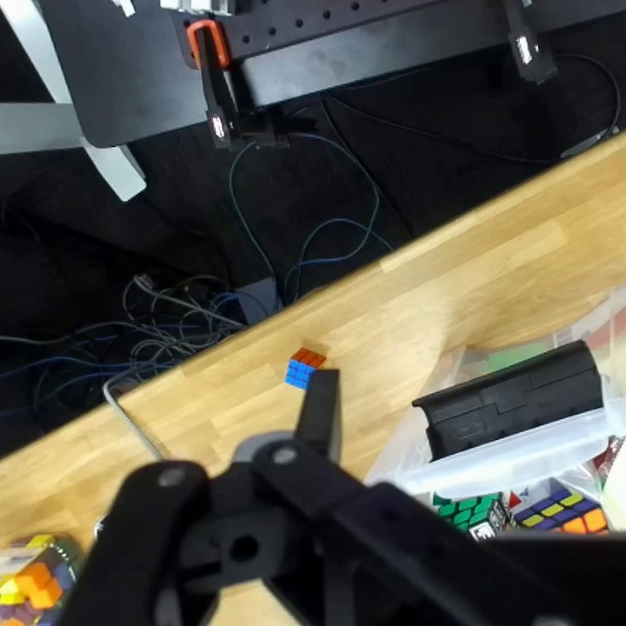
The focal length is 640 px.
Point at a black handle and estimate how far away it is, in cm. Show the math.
Location: (511, 400)
Endpoints: (427, 431), (597, 371)
Apparent span = √((597 - 427)² + (431 - 371)²) = 180 px
Real span ≈ 11.3 cm
Depth = focal length · real span / apparent span = 640 · 11.3 / 180 = 40.2 cm
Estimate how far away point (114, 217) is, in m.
1.561
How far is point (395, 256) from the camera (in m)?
0.627
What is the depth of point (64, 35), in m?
0.615
